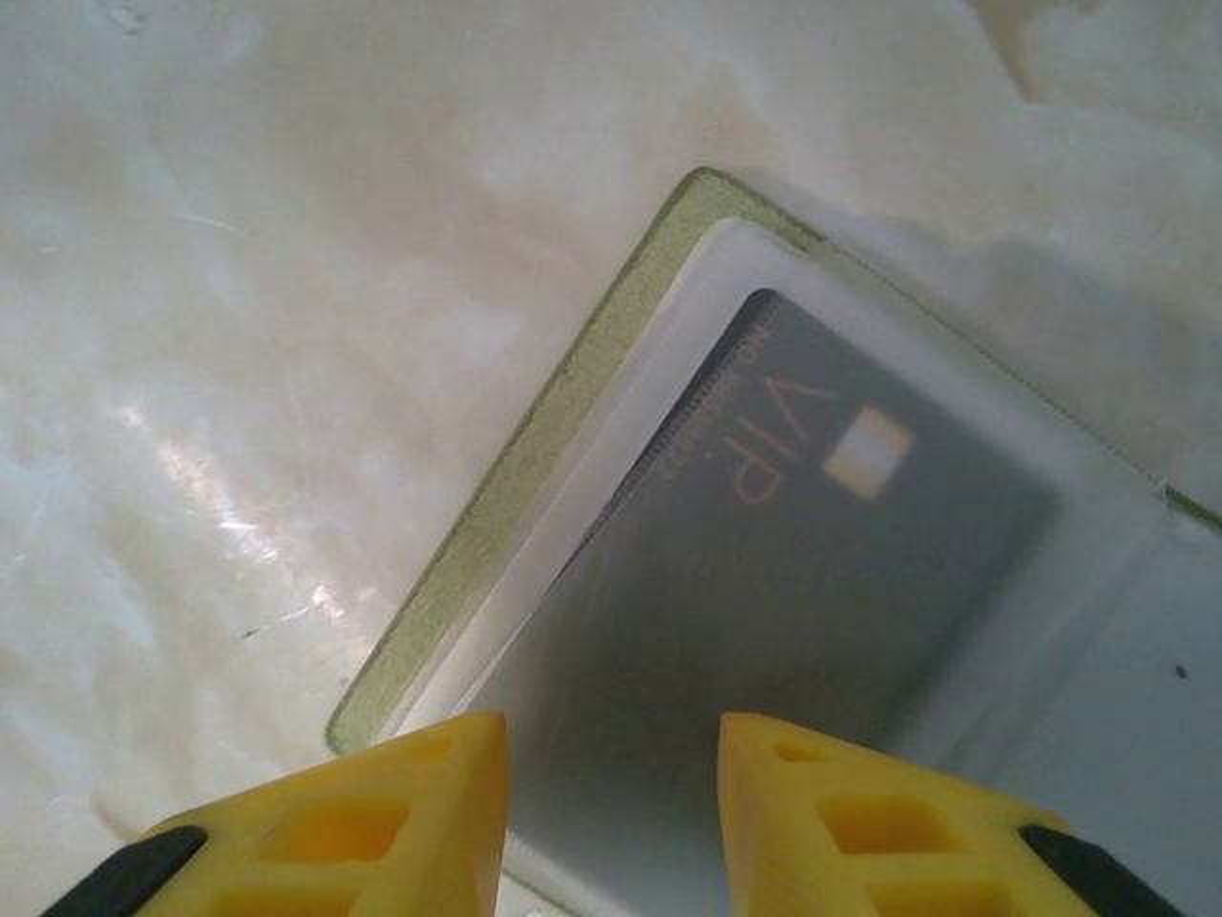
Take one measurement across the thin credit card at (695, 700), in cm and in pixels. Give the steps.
True size ≈ 8.8 cm
Endpoints: (574, 876), (913, 388)
Apparent size = √((913 - 574)² + (876 - 388)²) = 594 px
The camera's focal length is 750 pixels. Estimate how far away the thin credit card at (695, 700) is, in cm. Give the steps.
Distance = focal length × true size / apparent size = 750 × 8.8 / 594 = 11.1 cm
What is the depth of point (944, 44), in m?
0.110
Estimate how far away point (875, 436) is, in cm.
10.6
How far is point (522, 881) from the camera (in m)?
0.117
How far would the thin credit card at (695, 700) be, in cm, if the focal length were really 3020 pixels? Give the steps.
Distance = focal length × true size / apparent size = 3020 × 8.8 / 594 = 44.7 cm
